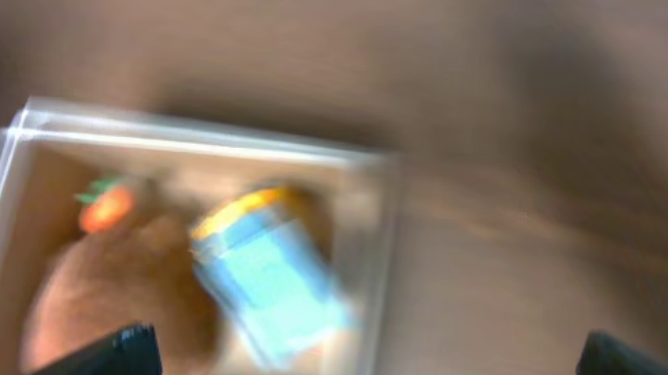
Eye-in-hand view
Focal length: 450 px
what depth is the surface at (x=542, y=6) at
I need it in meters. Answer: Somewhere near 0.365 m.
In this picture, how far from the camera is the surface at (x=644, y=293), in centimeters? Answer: Approximately 30.9 cm.
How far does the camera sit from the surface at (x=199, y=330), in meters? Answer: 0.284 m.
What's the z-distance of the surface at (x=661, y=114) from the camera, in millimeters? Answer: 338 mm.
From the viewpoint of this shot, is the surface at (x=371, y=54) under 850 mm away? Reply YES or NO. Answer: YES
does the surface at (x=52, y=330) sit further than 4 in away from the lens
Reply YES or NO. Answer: YES
